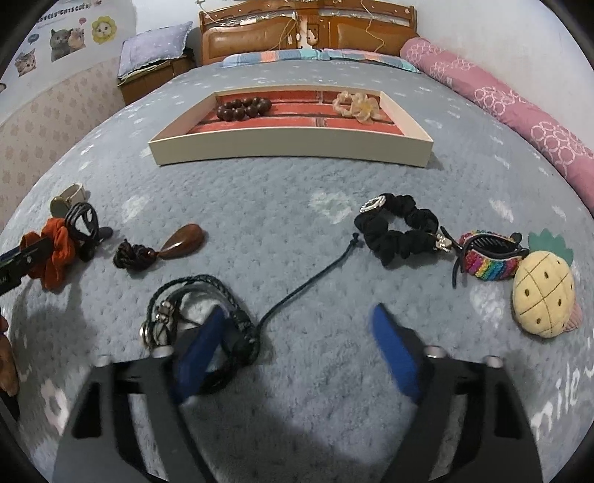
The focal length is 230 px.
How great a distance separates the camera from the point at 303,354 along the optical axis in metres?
0.106

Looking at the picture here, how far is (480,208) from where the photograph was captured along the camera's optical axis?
0.176m

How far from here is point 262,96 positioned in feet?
1.215

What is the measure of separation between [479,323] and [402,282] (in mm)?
63

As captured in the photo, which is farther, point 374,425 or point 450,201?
point 450,201

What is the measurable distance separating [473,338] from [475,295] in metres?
0.033

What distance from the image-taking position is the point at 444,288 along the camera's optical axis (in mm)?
127

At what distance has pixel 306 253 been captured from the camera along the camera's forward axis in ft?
0.496

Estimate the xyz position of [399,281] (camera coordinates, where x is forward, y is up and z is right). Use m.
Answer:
(0.134, -0.023, 0.065)

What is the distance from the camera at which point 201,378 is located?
7.3cm

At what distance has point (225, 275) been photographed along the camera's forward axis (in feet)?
0.464

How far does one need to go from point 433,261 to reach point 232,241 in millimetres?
146

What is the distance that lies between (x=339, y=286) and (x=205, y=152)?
8.03 inches

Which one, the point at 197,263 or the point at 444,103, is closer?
the point at 197,263

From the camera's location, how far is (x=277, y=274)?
14.1cm

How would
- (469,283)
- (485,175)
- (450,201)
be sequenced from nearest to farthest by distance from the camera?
(469,283)
(450,201)
(485,175)

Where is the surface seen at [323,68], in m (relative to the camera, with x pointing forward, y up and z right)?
(0.759, 0.743, 0.111)

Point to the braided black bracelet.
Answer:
(208, 316)
